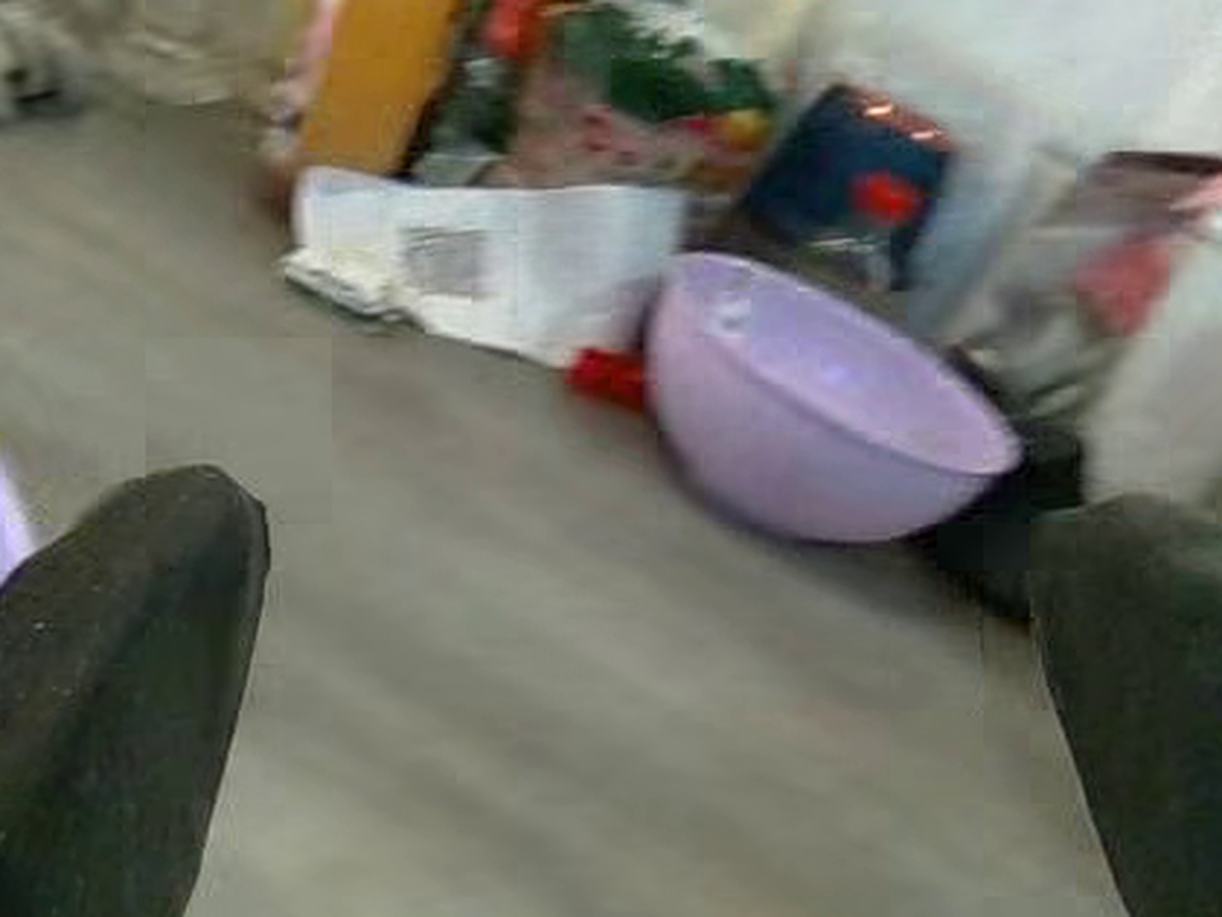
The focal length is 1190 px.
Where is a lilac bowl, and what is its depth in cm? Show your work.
Location: (804, 417)
Edges: (654, 340), (974, 500)
Apparent size = sqrt((974 - 654)^2 + (500 - 340)^2) = 358 px
Real size: about 12.2 cm
Depth = focal length * real size / apparent size = 1190 * 12.2 / 358 = 40.6 cm
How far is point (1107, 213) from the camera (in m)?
0.490
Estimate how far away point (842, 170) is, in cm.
50.3
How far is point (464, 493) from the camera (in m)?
0.360
